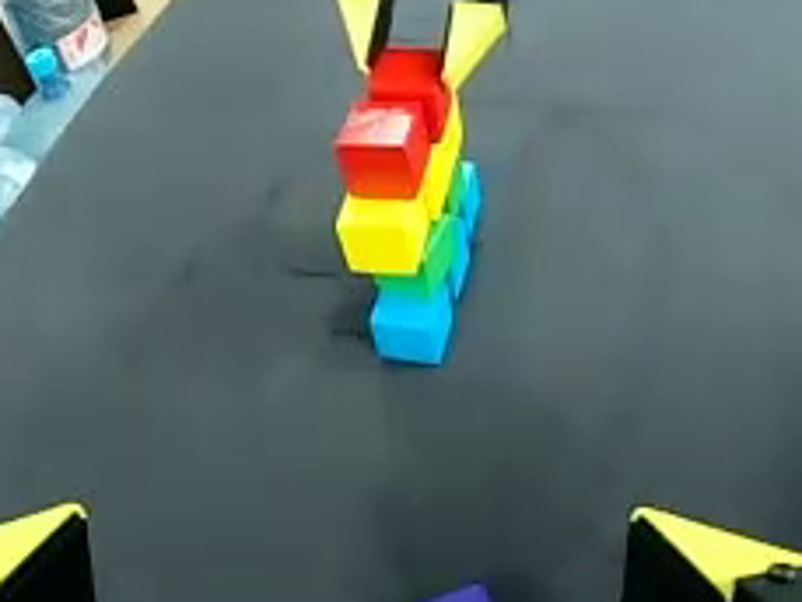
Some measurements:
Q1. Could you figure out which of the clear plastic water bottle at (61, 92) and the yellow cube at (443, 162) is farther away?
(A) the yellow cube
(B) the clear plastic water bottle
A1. (B) the clear plastic water bottle

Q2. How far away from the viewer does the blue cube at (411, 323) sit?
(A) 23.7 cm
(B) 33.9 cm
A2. (B) 33.9 cm

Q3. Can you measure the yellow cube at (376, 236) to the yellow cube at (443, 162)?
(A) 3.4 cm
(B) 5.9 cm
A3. (B) 5.9 cm

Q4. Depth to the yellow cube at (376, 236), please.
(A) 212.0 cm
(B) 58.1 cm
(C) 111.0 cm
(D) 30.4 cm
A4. (D) 30.4 cm

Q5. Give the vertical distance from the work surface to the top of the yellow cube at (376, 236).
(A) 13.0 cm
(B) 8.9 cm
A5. (B) 8.9 cm

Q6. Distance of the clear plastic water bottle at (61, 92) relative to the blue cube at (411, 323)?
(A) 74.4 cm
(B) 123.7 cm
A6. (B) 123.7 cm

